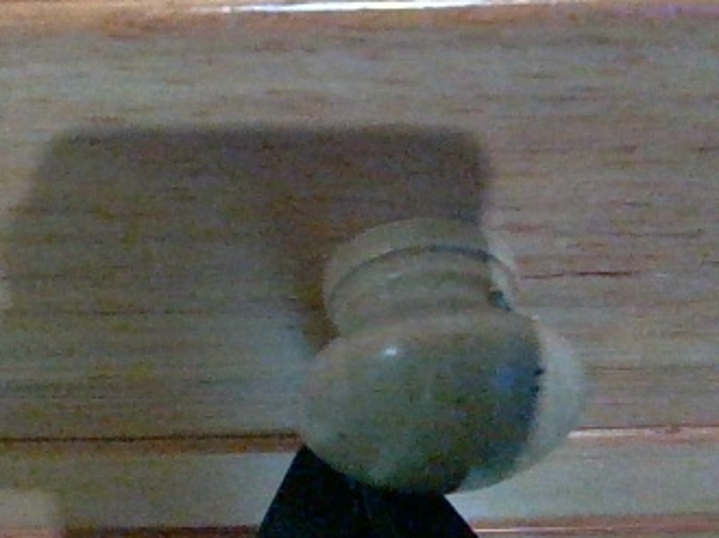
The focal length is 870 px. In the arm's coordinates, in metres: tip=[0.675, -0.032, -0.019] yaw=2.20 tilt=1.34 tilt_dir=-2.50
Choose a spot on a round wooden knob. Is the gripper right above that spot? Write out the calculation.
Round wooden knob: at (441, 380)
Spot straight below the gripper: (336, 433)
Gap right in the picture: about 0.007 m
Gap up in the picture: about -0.015 m, after correcting for the viewing angle (in raw pixels, the point is above the landing spot)
Picture right, in the arm's axes = (cos(yaw), sin(yaw)) = (cos(2.20), sin(2.20)) = (-0.589, 0.808)
Picture up, in the arm's axes = (-sin(yaw), cos(yaw)) = (-0.808, -0.589)
Move = gap right * picture right + gap up * picture up = 0.007 * (-0.589, 0.808) + (-0.015) * (-0.808, -0.589) = (0.008, 0.014) m
Target = tip + move = (0.675, -0.032) + (0.008, 0.014) = (0.683, -0.018) m
Length of the move = sqrt(0.008^2 + 0.014^2) = 0.016 m
Lined up (within 0.02 m)? 0.016 < 0.02, so yes
